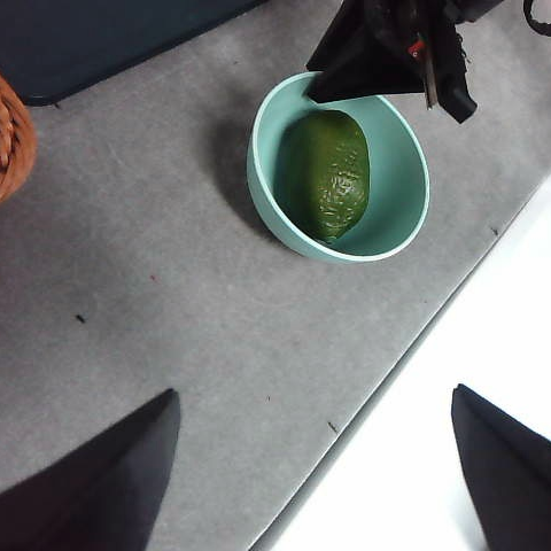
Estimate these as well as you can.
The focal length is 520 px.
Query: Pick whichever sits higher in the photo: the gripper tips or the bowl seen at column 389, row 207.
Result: The bowl seen at column 389, row 207 is higher in the photo.
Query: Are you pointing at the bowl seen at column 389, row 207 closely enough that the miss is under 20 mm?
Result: no
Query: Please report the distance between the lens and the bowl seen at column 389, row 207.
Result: Its depth is about 352 mm.
